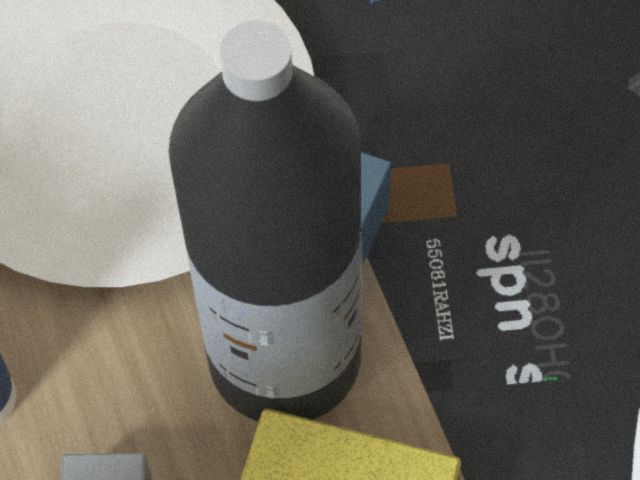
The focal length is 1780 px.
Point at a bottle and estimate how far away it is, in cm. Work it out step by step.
Location: (272, 227)
Endpoints: (181, 221), (360, 221)
Apparent size = 360 - 181 = 179 px
Physical size ≈ 8.5 cm
Depth = focal length * physical size / apparent size = 1780 * 8.5 / 179 = 84.5 cm
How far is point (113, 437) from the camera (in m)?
0.995
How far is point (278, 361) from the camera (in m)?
0.917
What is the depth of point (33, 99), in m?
1.095
